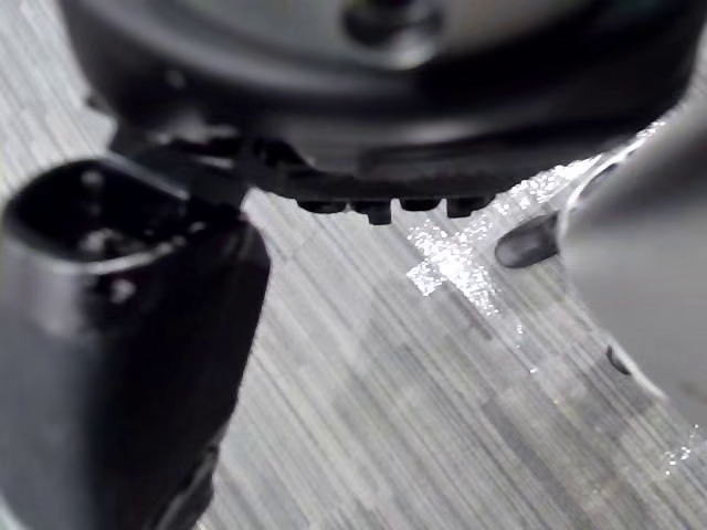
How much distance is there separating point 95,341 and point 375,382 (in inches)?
27.15

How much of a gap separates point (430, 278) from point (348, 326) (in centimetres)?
19.8

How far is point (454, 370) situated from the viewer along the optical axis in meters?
0.63

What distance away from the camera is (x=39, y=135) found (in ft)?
3.12

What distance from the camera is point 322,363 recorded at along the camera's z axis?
2.392 ft

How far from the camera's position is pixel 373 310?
0.67 meters

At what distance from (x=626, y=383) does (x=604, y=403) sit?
0.157 ft

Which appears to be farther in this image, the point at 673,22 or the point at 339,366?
the point at 339,366

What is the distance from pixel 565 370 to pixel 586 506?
247mm

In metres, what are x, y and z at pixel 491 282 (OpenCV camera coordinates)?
(0.231, 0.018, 0.594)

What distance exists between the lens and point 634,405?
1.781ft

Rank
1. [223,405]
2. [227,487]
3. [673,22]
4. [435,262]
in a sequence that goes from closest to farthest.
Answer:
[673,22]
[223,405]
[435,262]
[227,487]

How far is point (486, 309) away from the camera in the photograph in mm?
600

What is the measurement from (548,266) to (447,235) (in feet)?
0.57

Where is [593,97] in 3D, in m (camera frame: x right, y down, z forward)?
(0.028, -0.021, 0.040)

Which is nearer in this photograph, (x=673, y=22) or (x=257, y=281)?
(x=673, y=22)

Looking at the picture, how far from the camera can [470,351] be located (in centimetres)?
61.8

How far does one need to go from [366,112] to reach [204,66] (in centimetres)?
1.9

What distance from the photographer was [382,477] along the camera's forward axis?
710mm

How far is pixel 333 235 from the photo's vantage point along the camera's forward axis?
0.69m

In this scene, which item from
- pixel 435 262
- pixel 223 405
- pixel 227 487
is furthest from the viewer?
pixel 227 487

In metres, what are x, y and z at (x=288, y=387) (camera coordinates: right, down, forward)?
(-0.166, 0.264, 0.767)

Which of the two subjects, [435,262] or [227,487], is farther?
[227,487]
